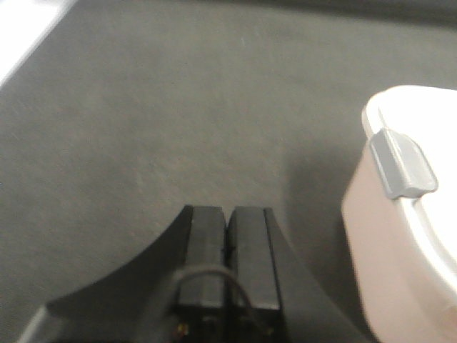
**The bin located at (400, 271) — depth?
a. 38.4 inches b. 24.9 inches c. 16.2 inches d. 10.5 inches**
d

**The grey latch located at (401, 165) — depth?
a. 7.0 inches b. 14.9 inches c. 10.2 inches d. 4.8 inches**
c

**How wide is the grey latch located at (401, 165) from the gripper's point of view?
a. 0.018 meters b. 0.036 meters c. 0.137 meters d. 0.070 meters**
b

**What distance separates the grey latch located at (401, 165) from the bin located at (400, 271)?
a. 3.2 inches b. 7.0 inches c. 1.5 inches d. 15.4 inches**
a

